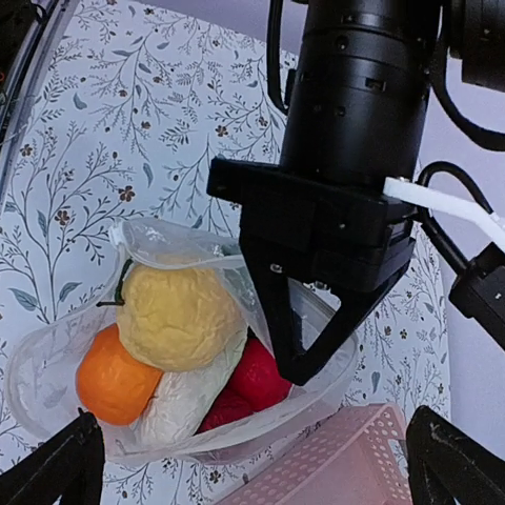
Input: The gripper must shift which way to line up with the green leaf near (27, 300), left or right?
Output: Left
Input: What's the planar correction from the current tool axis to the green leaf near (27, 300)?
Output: 8.5 inches left and 3.3 inches down
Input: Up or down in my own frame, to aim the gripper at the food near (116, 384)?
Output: Down
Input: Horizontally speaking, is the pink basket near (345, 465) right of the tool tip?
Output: Yes
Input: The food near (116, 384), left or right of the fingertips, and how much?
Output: 3.5 inches left
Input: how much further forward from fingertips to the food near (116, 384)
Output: About 3.7 inches
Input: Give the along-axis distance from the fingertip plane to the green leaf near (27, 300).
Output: About 7.5 inches
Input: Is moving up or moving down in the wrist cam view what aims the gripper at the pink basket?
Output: Down
